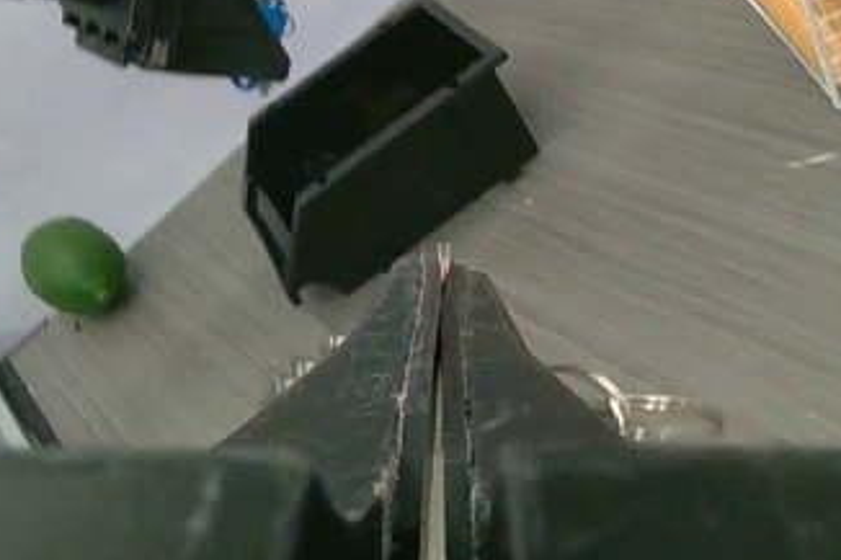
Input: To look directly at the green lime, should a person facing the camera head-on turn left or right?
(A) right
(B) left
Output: A
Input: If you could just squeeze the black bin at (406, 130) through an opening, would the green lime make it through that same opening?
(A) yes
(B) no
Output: A
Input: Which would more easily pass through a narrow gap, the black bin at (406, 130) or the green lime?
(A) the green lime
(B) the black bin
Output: A
